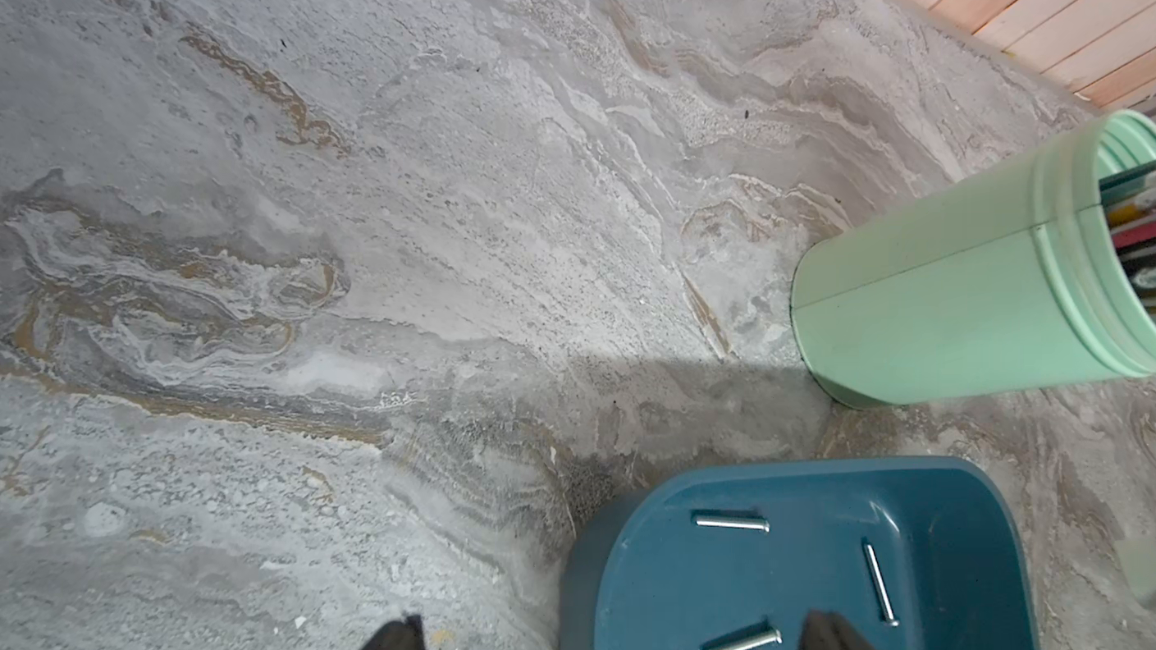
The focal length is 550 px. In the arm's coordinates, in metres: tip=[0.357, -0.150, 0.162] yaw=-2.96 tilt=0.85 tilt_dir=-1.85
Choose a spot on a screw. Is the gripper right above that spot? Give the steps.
Screw: at (739, 643)
Going straight down, the gripper lands at: (449, 549)
Error right in the image ≈ 0.139 m
Error up in the image ≈ -0.047 m
Image right, in the arm's axes = (cos(yaw), sin(yaw)) = (cos(-2.96), sin(-2.96)) = (-0.984, -0.181)
Image up, in the arm's axes = (-sin(yaw), cos(yaw)) = (0.181, -0.984)
Move = error right × image right + error up × image up = 0.139 × (-0.984, -0.181) + (-0.047) × (0.181, -0.984) = (-0.145, 0.021) m
New position = tip + move = (0.357, -0.150) + (-0.145, 0.021) = (0.212, -0.129) m
Length of the move = √((-0.145)² + 0.021²) = 0.147 m
Lined up (within 0.02 m)? 0.147 ≥ 0.02, so no
